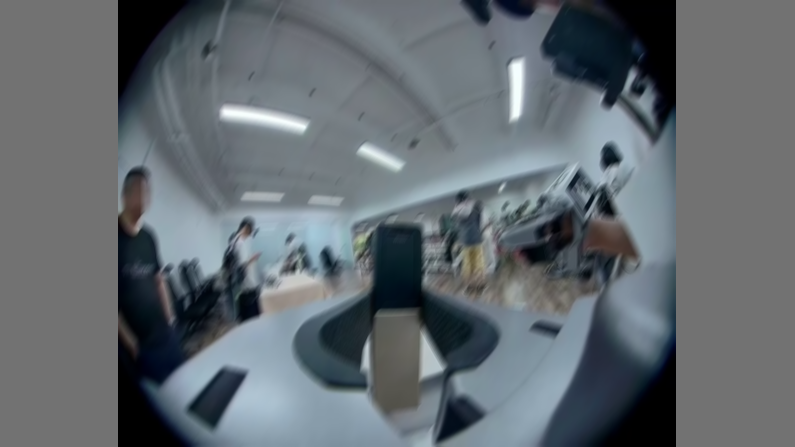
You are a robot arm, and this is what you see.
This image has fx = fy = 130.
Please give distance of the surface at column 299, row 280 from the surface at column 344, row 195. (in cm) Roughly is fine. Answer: 518
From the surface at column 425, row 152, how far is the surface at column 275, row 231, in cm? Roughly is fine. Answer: 564
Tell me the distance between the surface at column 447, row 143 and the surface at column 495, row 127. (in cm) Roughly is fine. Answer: 134
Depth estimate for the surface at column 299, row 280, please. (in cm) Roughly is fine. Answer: 156
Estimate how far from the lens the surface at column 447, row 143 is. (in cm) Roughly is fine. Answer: 297
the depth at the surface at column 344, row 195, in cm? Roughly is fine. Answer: 609
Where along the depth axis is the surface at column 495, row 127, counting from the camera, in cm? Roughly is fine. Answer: 234
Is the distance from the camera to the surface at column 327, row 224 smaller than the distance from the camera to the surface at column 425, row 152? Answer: No.
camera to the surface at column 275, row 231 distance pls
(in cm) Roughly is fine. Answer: 367
